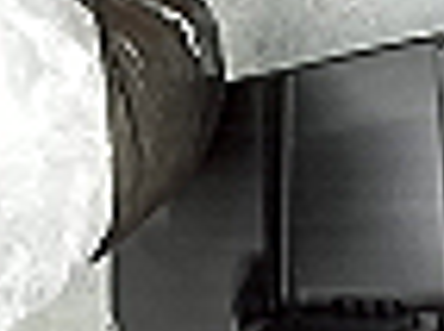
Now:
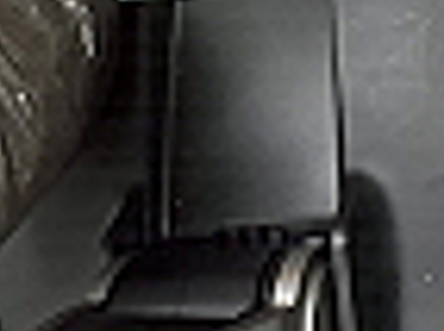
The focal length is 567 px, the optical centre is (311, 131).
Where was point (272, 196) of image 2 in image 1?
[385, 268]
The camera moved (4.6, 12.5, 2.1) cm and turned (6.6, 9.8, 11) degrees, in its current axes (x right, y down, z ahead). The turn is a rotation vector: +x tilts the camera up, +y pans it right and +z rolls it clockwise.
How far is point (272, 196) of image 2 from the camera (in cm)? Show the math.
In image 1: (385, 268)
Lens distortion: small
Corrected for the turn = (385, 268) rotated by (-6.6, -9.8, -11) degrees = (321, 329)
Disparity in y = 329 - 196 = 133 px
Pixels from centre = 329 - 131 = 198 px
Depth = (focal length * move down - pixels from centre * move ahead) / disparity = (567 * 12.5 - 198 * 2.1) / 133 = (7087.5 - 415.8) / 133 = 6671.7 / 133 = 50.2 cm
